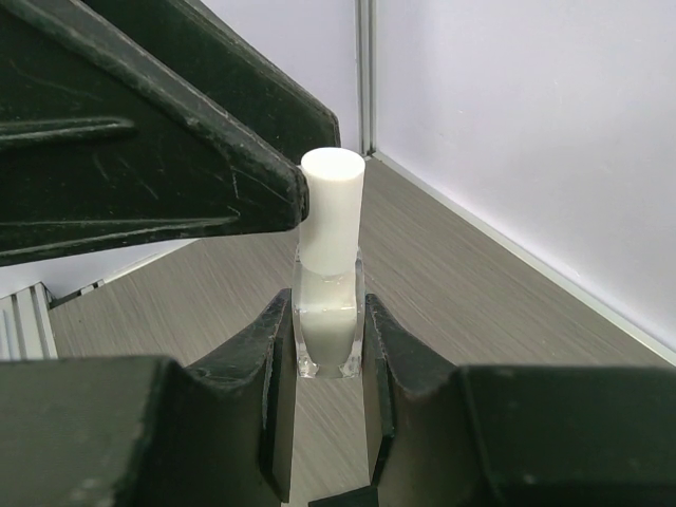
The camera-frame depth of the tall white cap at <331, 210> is 99 millimetres.
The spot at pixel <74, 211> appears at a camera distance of 88 millimetres.
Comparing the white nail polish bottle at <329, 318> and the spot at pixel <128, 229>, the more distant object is the white nail polish bottle at <329, 318>.
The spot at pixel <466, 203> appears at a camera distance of 803 millimetres.
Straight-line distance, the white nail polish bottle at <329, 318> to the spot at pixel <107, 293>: 719 millimetres.
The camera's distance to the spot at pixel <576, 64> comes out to 519 millimetres.
